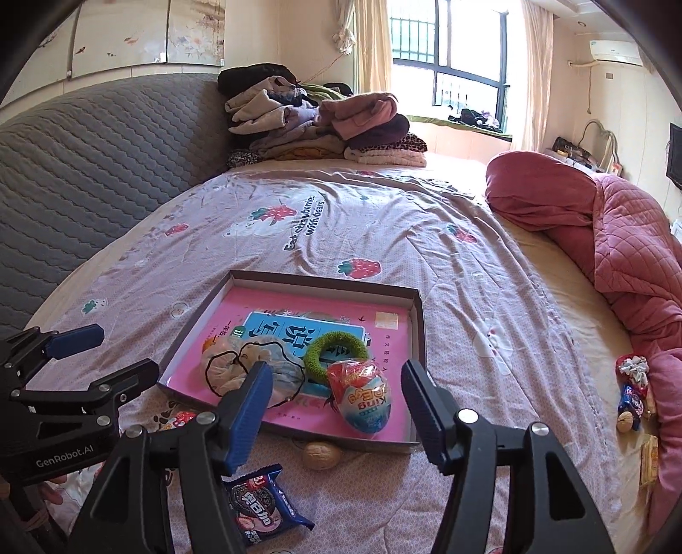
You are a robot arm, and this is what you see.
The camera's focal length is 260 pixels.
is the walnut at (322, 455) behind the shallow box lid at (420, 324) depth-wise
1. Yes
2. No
2
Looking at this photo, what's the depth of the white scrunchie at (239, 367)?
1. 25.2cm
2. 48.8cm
1
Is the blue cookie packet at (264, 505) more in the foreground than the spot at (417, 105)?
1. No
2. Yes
2
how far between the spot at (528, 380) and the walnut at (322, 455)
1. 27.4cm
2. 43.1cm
1
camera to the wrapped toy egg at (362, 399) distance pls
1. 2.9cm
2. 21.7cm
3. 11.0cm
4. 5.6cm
2
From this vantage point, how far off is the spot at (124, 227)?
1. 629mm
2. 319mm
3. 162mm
1
